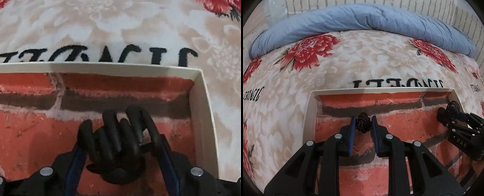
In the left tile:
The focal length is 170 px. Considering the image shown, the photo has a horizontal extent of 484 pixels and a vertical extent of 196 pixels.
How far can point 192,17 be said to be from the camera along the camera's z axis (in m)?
0.200

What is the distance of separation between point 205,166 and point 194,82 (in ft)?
0.214

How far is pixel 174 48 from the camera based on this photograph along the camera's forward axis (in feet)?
0.575

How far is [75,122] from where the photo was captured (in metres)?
0.138

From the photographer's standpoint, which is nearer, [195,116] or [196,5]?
[195,116]

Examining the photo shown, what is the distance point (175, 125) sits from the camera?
0.134 meters

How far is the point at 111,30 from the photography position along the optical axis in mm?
189

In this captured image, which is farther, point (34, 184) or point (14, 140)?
point (14, 140)

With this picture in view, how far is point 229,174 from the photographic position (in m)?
0.113

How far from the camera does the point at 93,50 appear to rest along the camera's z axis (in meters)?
0.175

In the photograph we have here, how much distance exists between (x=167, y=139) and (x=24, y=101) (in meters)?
0.132

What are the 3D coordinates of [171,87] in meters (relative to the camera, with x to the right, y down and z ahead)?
(0.042, -0.008, 0.139)

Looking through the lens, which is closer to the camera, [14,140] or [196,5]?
[14,140]

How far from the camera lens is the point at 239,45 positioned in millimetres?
172

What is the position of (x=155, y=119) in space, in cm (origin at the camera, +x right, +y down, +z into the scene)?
(2.8, 1.8, 13.7)

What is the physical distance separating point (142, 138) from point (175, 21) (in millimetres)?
167

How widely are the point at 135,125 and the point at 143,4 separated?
19.8 cm

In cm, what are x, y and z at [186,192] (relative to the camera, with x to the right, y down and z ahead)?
(2.9, 4.1, 6.4)

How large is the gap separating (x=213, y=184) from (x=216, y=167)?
33 millimetres

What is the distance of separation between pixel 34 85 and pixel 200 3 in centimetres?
25.9

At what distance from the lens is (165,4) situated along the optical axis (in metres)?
0.219

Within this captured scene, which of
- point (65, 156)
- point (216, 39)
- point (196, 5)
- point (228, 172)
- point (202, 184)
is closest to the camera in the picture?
point (202, 184)

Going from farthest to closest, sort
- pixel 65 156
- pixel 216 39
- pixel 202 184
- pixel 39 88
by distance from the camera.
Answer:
pixel 216 39, pixel 39 88, pixel 65 156, pixel 202 184
